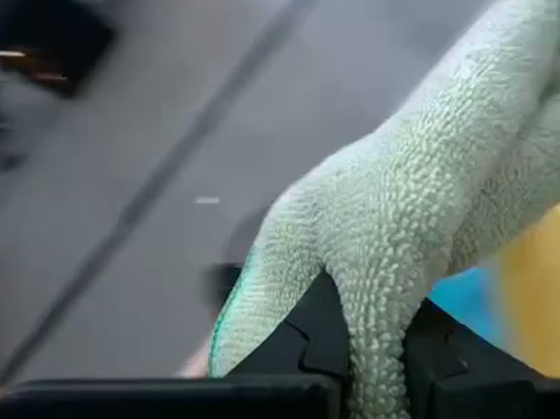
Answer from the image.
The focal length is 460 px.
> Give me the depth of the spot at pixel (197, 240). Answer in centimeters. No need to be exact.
151cm.
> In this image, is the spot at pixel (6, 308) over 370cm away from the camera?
No.
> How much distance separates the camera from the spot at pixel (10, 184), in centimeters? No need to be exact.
229cm.
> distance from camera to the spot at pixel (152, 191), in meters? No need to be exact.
1.71m.
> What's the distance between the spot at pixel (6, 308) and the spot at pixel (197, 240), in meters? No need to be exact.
1.06m.
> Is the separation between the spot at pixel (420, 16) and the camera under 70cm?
No.
